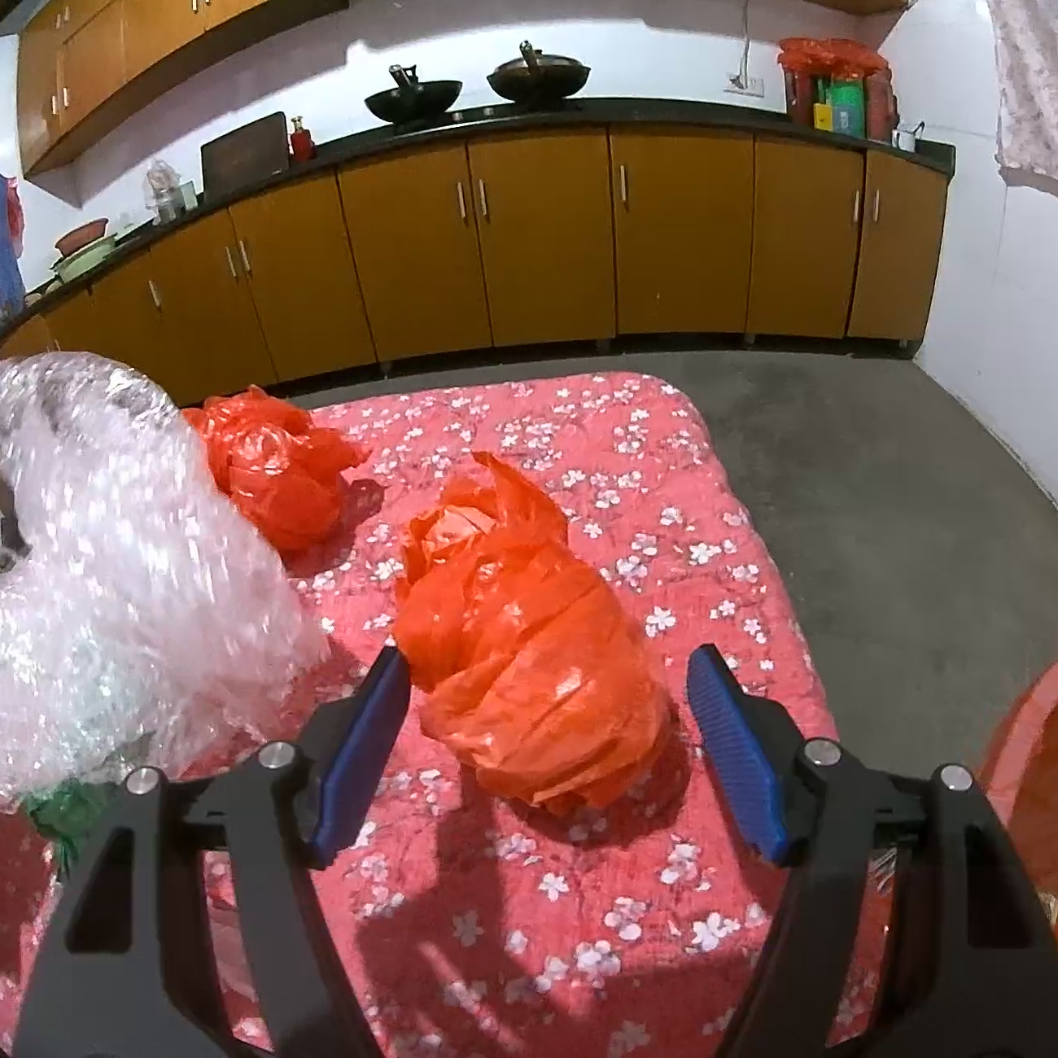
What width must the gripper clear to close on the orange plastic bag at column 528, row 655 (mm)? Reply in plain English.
Close to 50mm.

